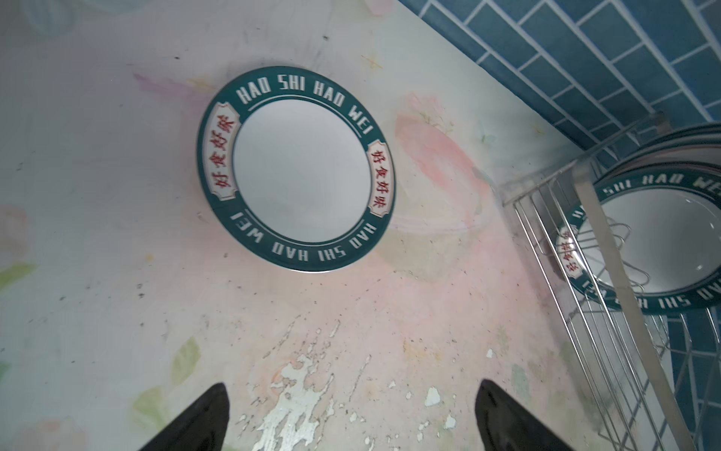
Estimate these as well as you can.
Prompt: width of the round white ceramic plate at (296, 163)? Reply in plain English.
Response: Somewhere near 17.6 centimeters.

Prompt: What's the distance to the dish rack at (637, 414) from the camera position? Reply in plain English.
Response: 44.2 centimeters.

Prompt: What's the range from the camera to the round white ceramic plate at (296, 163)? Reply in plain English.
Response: Its depth is about 24.9 centimeters.

